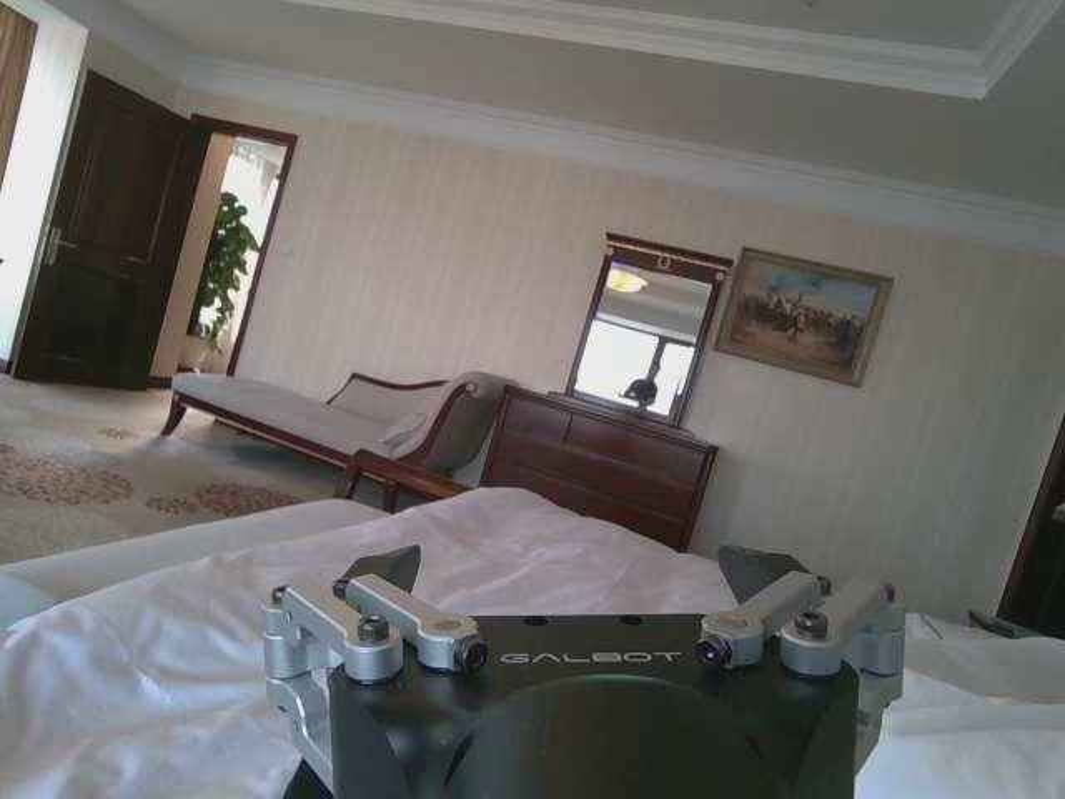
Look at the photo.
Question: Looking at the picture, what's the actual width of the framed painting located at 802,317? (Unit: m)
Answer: 0.783m.

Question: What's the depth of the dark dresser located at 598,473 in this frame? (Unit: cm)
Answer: 335.2cm.

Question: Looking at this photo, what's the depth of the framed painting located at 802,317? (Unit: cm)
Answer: 354.3cm.

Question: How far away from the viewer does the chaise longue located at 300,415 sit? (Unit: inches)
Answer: 144.2in.

